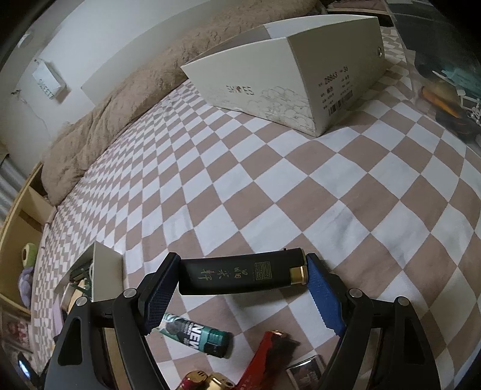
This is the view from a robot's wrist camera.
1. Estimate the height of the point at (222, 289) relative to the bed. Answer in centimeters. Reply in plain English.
It's 3.6cm up.
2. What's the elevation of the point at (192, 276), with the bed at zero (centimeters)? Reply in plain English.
It's 4.5cm up.
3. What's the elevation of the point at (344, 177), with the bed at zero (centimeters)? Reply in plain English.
Its height is 0.0cm.
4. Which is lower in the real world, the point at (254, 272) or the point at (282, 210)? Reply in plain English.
The point at (282, 210) is lower.
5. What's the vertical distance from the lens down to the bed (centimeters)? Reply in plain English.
The camera is at 13.0cm.
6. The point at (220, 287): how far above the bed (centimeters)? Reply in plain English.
Its height is 3.7cm.
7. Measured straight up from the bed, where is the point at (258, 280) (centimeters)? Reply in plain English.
Its height is 2.9cm.
